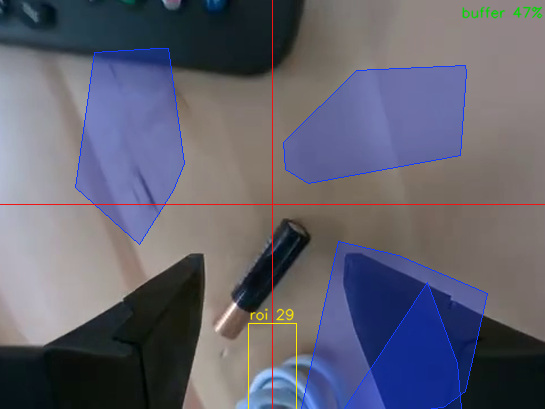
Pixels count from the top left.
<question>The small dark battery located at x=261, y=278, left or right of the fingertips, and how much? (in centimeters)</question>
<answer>0.5 left</answer>
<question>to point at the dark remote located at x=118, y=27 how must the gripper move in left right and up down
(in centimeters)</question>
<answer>4.4 left, then 6.7 up</answer>
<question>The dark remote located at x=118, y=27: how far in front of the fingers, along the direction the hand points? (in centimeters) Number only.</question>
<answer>1.0</answer>
